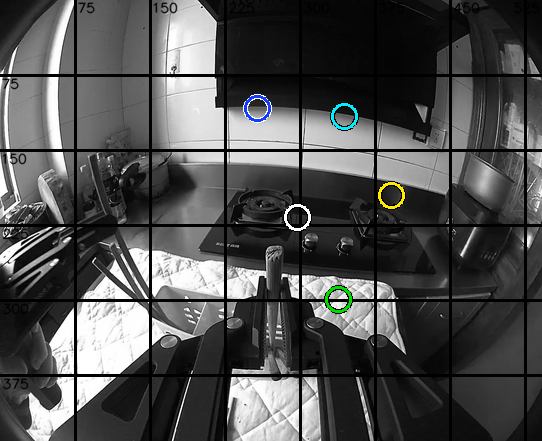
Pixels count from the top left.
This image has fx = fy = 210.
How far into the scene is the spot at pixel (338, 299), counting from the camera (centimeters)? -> About 42.2 cm.
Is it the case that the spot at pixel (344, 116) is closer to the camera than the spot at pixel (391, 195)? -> Yep.
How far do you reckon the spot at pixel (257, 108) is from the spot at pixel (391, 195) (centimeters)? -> About 70.7 cm.
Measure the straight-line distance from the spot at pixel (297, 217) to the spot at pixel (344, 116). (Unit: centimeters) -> About 46.8 cm.
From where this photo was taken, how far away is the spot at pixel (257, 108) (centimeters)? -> About 76.6 cm.
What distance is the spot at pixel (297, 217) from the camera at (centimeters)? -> About 75.3 cm.
